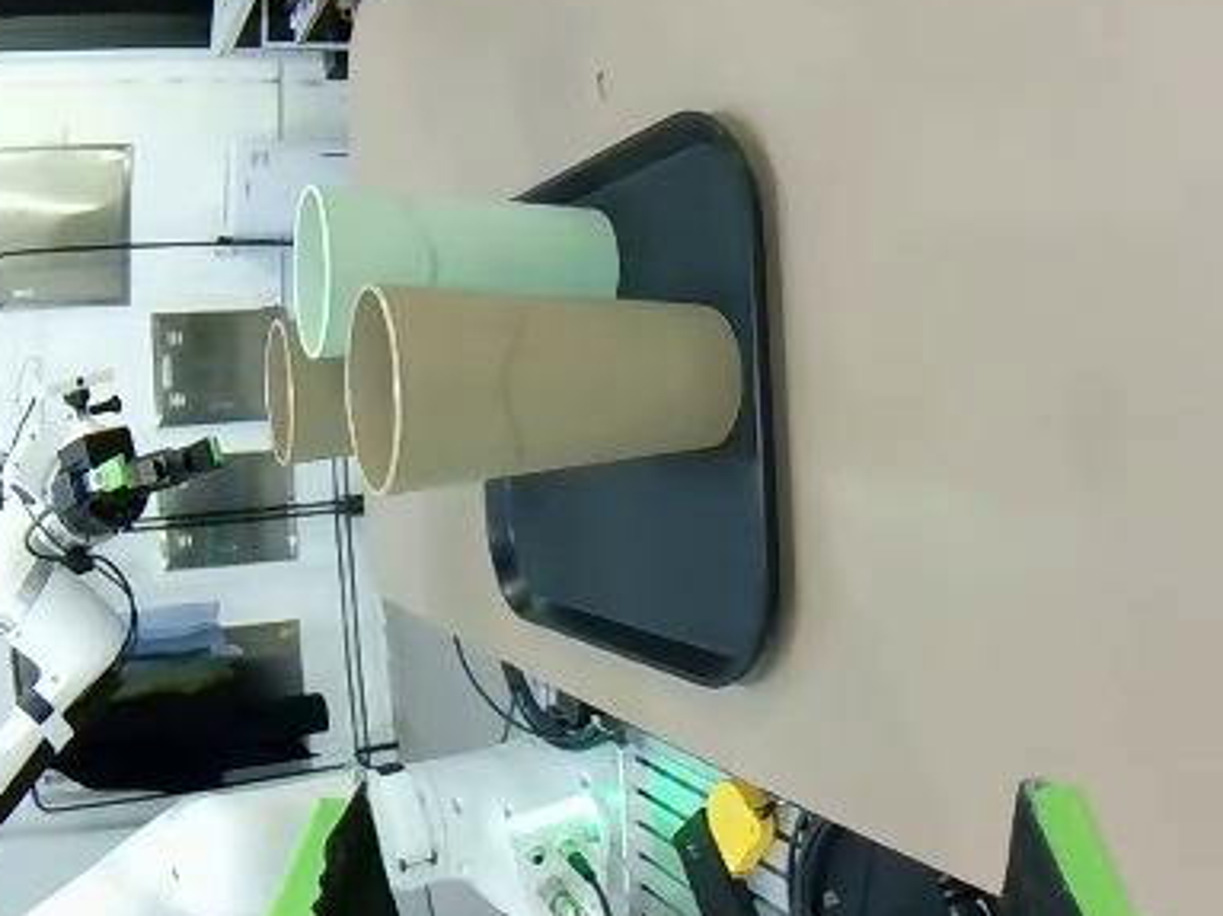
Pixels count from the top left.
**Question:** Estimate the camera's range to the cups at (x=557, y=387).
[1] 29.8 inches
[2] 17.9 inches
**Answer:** [2] 17.9 inches

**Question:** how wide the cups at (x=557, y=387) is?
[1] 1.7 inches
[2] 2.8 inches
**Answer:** [2] 2.8 inches

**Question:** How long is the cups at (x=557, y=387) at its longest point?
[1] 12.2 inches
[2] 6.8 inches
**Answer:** [2] 6.8 inches

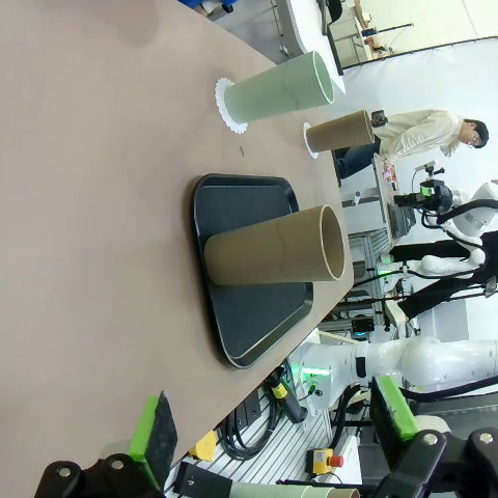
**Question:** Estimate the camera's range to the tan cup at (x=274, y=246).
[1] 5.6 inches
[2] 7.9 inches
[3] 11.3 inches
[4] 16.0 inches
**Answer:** [4] 16.0 inches

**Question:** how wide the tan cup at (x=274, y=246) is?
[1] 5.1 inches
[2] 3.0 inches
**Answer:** [2] 3.0 inches

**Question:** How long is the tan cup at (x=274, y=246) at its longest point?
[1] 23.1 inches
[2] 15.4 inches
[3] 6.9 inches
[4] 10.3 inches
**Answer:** [3] 6.9 inches

